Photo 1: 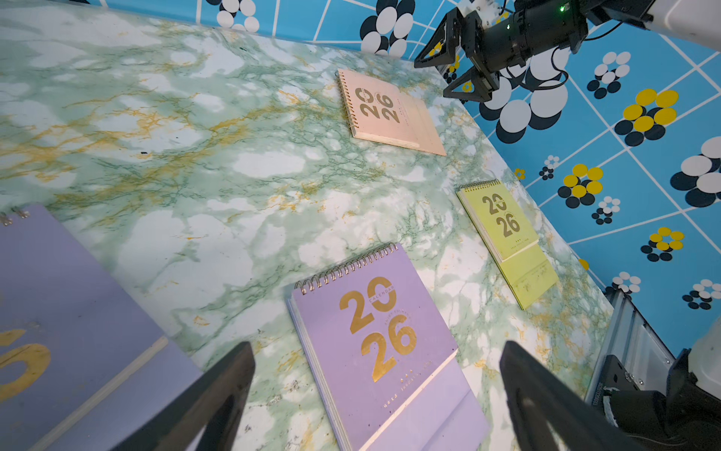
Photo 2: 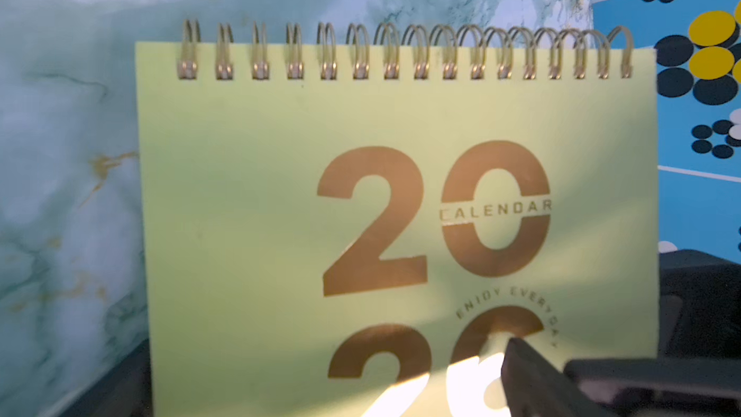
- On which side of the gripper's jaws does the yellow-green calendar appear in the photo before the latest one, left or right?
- Right.
